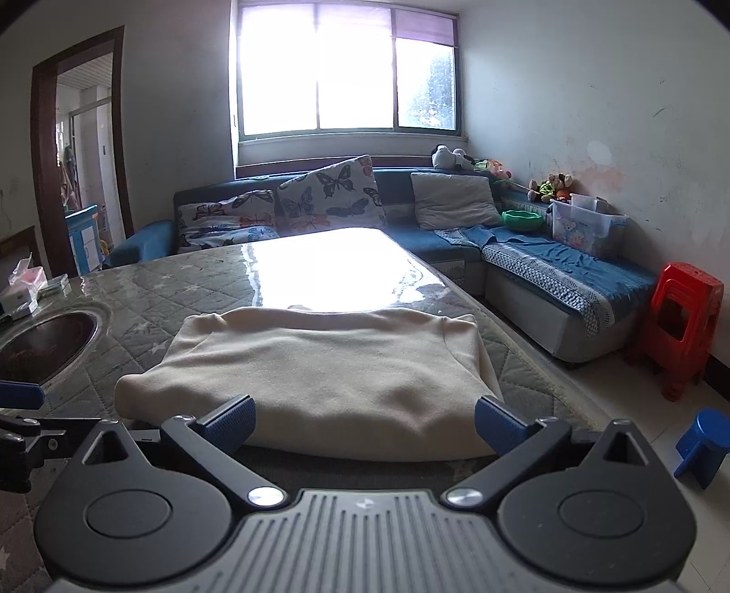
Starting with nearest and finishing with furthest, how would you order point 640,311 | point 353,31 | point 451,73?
point 640,311 → point 353,31 → point 451,73

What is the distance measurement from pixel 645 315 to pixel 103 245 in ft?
16.367

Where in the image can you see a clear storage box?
(583,224)

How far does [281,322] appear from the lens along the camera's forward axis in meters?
0.294

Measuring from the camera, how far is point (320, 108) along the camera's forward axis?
254.1 cm

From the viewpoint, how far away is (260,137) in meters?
2.444

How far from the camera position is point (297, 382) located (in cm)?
20.2

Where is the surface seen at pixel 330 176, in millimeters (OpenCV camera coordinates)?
(-218, -860, 1934)

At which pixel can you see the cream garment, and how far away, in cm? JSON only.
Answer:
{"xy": [315, 370], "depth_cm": 23.3}

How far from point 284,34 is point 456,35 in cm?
165.0

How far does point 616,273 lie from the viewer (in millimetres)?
1299

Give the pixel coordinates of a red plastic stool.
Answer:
(685,319)

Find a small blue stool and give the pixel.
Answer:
(701, 445)

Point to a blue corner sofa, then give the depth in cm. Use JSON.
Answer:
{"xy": [561, 269], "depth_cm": 134.3}

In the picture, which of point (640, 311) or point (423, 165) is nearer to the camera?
point (640, 311)

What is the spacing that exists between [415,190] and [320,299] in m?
1.969

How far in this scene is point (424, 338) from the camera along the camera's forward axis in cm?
26.8

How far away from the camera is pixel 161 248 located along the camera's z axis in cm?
152.8

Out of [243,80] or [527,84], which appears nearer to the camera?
[527,84]

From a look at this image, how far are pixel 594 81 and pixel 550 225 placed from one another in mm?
1026

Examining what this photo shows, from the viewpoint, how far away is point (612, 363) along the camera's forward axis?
51.43 inches

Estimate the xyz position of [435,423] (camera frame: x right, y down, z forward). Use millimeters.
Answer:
(40, 61, 186)
